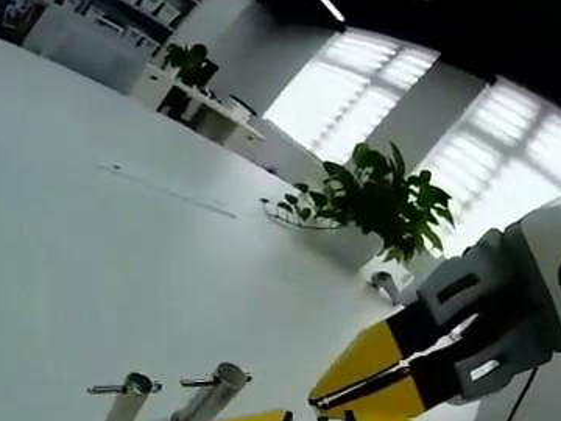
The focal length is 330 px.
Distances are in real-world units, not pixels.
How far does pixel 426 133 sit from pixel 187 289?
2.872 m

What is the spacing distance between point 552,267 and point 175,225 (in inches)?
16.73

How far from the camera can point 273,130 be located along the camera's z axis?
4090 millimetres

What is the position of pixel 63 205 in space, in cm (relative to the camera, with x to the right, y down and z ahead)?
(-23.3, -1.6, 29.8)

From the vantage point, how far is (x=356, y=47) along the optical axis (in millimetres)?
3820

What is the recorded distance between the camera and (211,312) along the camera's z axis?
12.65 inches

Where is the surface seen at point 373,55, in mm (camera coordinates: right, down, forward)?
(1054, -1925, 3579)

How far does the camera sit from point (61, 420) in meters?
0.127

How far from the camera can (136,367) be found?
0.201m

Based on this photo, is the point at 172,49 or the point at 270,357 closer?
the point at 270,357

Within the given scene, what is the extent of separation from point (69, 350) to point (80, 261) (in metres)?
0.099

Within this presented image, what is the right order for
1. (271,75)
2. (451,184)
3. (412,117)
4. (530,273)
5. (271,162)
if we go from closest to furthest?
(530,273) → (451,184) → (412,117) → (271,162) → (271,75)

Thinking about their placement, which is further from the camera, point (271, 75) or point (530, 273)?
point (271, 75)

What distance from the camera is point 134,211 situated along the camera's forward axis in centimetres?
39.5

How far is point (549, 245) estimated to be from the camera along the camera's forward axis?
4.38 inches

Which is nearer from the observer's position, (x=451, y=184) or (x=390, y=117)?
(x=451, y=184)

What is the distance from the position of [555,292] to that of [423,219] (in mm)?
772

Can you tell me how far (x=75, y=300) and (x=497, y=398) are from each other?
8.183ft

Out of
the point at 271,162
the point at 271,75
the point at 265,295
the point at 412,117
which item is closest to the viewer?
the point at 265,295

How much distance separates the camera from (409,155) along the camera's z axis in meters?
2.750

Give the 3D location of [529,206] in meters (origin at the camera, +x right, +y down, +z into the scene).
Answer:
(1.854, -0.111, 1.974)

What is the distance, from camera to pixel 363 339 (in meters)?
0.134

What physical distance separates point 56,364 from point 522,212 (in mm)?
2680
